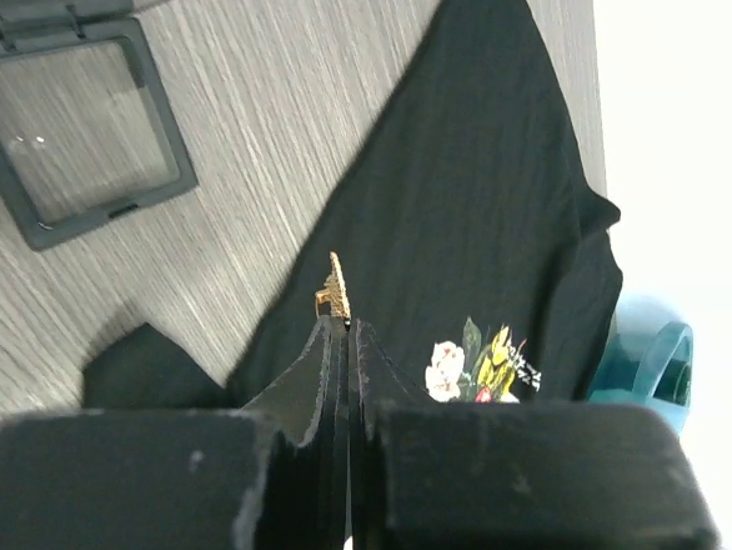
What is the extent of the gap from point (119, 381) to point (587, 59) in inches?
20.31

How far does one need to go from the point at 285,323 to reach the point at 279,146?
92 mm

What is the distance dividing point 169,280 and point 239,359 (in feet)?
0.185

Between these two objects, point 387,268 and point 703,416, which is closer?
point 387,268

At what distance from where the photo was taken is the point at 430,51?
312mm

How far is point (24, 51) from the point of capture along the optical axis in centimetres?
16.2

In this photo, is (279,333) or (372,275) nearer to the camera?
(279,333)

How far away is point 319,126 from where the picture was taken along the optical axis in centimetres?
26.4

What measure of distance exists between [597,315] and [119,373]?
0.573 m

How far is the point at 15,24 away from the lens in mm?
156

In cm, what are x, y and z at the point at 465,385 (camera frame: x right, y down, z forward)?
(8.3, 9.3, 41.4)

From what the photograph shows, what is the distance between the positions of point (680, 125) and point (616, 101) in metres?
0.070

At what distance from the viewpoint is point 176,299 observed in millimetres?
220

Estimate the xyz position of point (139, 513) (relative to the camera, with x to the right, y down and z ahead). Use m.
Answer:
(-0.014, 0.015, 0.030)

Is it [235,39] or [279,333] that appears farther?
[279,333]

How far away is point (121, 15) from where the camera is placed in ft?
0.591

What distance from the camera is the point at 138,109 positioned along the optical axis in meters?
0.192

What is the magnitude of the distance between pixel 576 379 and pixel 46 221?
577 mm

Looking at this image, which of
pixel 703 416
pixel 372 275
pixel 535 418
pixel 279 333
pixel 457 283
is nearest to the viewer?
pixel 535 418

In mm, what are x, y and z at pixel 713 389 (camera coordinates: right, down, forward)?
(483, 159, 684)

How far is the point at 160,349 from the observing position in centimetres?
20.4

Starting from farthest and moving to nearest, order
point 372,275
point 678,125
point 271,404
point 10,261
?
point 678,125 → point 372,275 → point 10,261 → point 271,404

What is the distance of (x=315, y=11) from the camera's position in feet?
0.822
